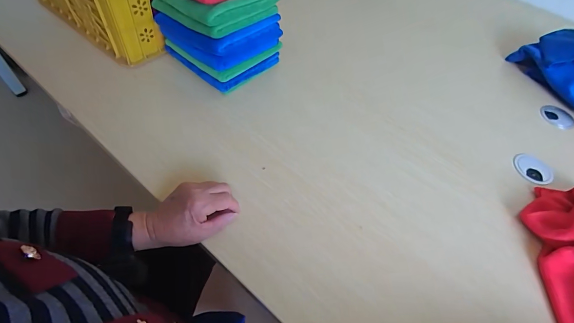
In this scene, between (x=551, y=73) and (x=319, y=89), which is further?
(x=551, y=73)

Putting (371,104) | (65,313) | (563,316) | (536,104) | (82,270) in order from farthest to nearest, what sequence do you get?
(536,104), (371,104), (563,316), (82,270), (65,313)

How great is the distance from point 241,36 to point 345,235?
0.39 metres

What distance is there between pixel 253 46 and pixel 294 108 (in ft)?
0.47

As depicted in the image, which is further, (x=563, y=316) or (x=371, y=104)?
(x=371, y=104)

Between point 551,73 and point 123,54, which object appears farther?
point 551,73

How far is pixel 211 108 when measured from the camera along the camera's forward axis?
63.3 centimetres

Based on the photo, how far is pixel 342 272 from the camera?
440mm

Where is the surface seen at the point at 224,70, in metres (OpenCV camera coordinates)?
(-0.113, -0.164, 0.564)

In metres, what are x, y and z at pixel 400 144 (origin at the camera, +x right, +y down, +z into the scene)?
(0.217, -0.033, 0.605)

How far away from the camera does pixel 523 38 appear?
899 mm

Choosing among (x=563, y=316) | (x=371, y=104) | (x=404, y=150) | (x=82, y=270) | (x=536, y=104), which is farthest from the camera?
(x=536, y=104)

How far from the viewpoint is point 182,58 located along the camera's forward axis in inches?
24.80

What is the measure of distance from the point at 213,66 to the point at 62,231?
1.119ft

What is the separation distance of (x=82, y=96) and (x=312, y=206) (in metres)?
0.48

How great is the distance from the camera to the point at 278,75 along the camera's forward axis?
0.69 m

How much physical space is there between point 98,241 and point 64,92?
12.73 inches

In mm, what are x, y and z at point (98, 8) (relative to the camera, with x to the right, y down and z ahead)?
(-354, -287, 582)

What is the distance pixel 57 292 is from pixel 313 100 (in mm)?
518

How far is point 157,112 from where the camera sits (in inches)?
24.84

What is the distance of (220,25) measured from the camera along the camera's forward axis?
1.705ft

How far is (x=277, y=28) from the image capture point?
624mm

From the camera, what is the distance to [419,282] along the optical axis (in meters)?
0.43
